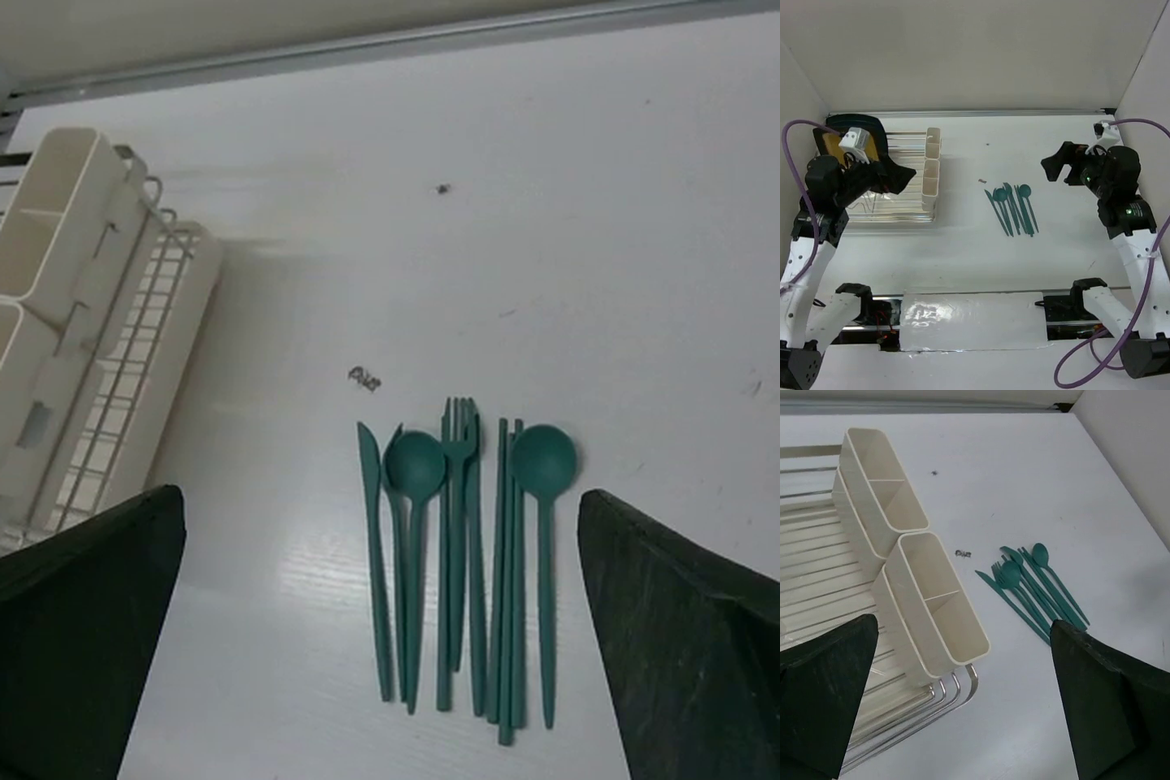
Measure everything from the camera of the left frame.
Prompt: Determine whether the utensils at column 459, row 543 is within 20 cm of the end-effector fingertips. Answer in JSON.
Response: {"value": false}

